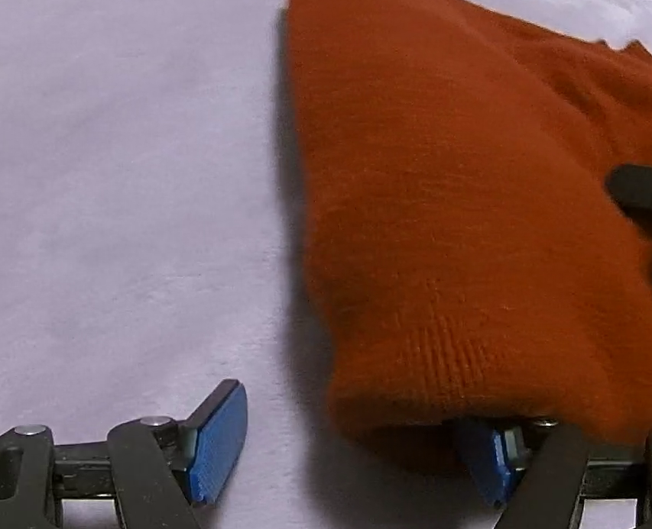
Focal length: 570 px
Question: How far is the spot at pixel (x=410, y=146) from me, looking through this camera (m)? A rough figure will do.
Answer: 0.15 m.

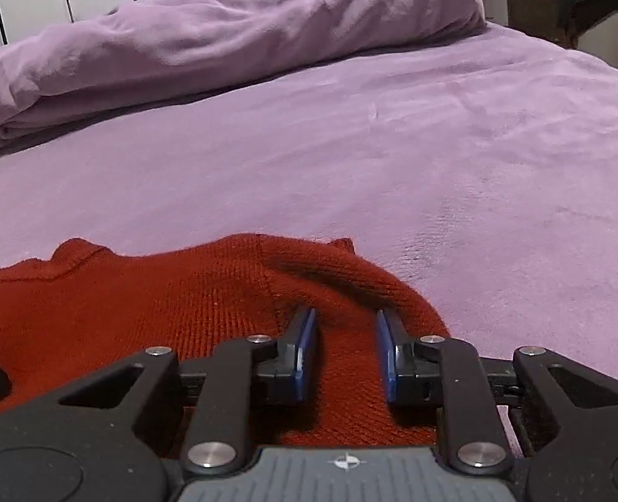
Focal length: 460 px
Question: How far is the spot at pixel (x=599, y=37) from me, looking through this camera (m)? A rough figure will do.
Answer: 1.50 m.

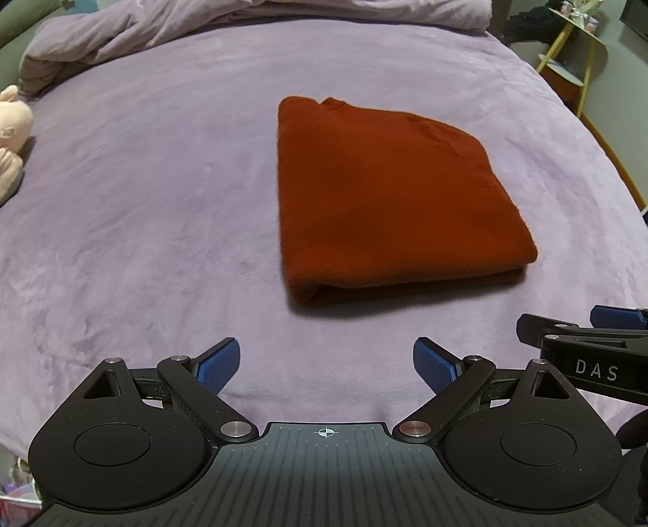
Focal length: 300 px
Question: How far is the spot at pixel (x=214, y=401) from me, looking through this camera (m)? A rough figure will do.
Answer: 0.07 m.

